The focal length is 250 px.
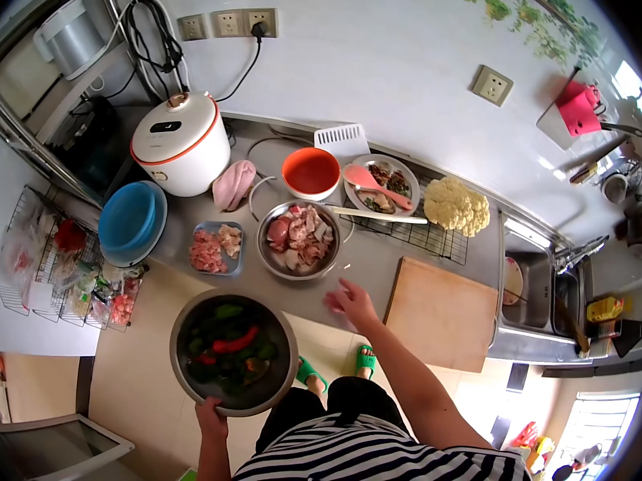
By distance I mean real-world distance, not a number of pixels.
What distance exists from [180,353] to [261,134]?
0.725 metres

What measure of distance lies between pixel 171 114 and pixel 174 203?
0.291 m

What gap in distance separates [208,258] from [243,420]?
836 millimetres

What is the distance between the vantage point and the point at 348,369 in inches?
46.35

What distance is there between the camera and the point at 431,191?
0.642 metres

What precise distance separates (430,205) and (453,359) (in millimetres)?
426

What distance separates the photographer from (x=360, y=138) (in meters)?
0.678

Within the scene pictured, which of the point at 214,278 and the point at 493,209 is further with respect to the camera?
the point at 493,209

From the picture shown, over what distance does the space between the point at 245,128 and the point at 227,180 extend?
302 mm

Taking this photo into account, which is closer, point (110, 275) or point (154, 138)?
point (154, 138)

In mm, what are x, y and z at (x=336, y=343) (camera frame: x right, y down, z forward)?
(94, 568, 1287)

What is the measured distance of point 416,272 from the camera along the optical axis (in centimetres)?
62.0

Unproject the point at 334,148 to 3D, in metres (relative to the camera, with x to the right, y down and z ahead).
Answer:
(0.040, -0.266, 0.678)

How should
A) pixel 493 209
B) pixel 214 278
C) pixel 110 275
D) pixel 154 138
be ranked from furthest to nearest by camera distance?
pixel 110 275, pixel 493 209, pixel 214 278, pixel 154 138

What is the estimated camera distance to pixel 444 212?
57.0 centimetres

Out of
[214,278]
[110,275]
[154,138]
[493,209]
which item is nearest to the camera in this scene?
[154,138]

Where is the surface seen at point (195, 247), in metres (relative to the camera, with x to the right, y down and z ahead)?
(-0.325, 0.017, 0.584)

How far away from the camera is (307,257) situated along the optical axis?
60.8cm

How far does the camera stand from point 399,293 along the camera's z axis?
1.993 feet

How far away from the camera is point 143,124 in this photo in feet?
1.532

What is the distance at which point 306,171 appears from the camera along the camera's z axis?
0.633m

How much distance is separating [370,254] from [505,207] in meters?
0.584
